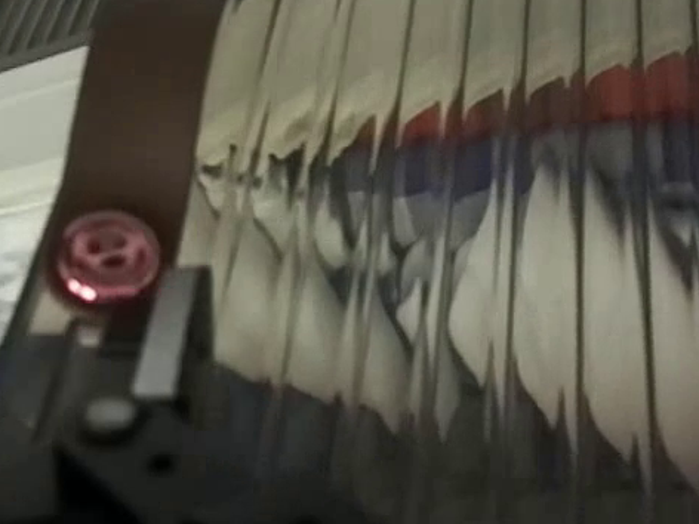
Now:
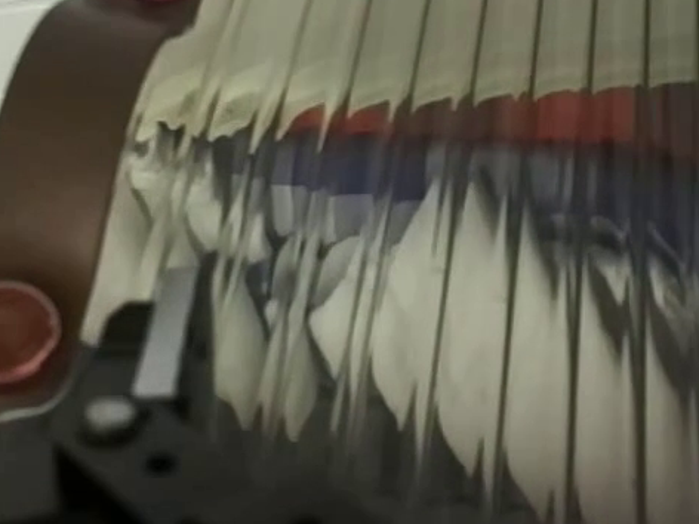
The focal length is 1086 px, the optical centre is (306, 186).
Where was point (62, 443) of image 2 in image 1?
on the gripper
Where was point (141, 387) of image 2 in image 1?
on the gripper
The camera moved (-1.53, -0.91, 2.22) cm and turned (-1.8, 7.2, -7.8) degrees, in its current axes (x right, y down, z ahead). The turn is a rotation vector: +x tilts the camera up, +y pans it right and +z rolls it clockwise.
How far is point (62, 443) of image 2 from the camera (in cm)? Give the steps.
Same point in image 1: it moves with the camera, so can't triangulate
Depth ≈ 11.3 cm
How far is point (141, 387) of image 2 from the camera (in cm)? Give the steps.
Same point in image 1: it moves with the camera, so can't triangulate
Depth ≈ 12.4 cm
